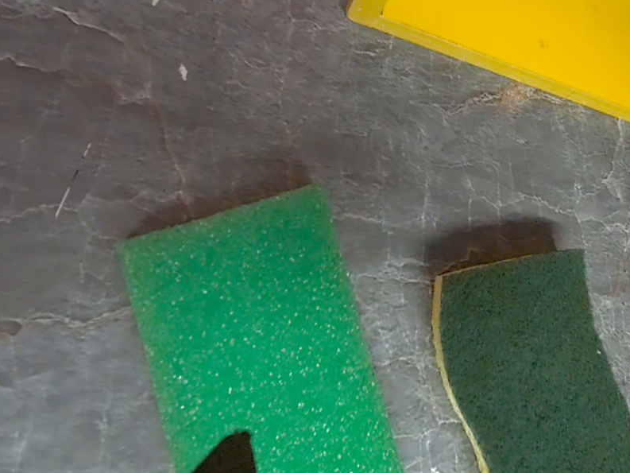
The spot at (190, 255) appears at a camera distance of 19.4 cm.
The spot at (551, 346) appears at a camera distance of 20.4 cm.
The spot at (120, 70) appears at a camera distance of 21.3 cm.
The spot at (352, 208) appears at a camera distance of 22.3 cm.
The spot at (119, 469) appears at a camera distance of 20.9 cm.
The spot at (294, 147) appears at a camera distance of 22.0 cm.
